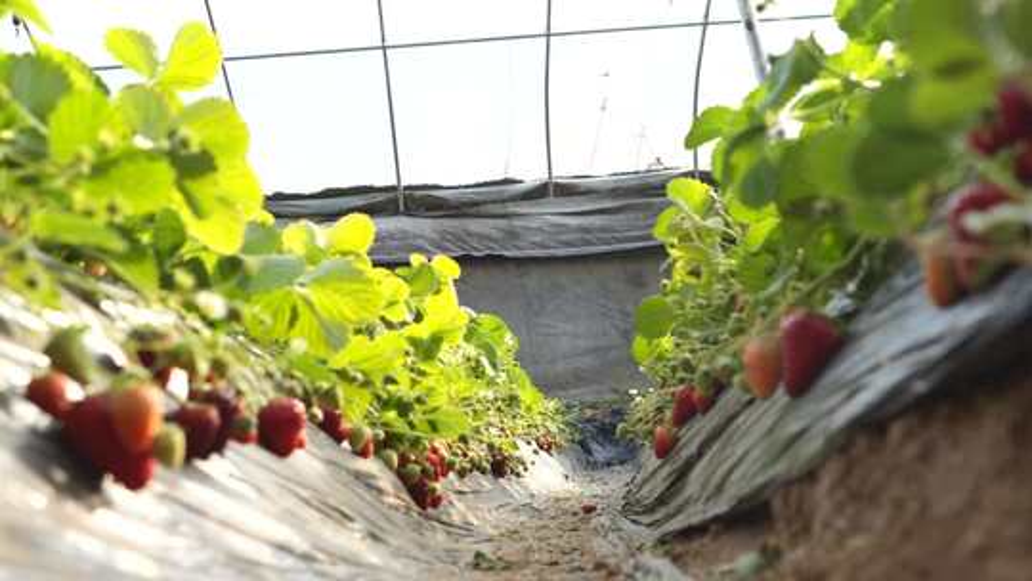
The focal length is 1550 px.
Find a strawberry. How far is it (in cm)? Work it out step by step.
Position in the image: (106, 444)
Opposite edges: (73, 408), (144, 484)
Size in pixels = √((144 − 73)² + (484 − 408)²) = 104 px
True size ≈ 4.9 cm
Depth = focal length × true size ÷ size in pixels = 1550 × 4.9 ÷ 104 = 73.0 cm
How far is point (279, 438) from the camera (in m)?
0.944
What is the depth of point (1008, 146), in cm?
62.0
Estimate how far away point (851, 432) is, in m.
0.736
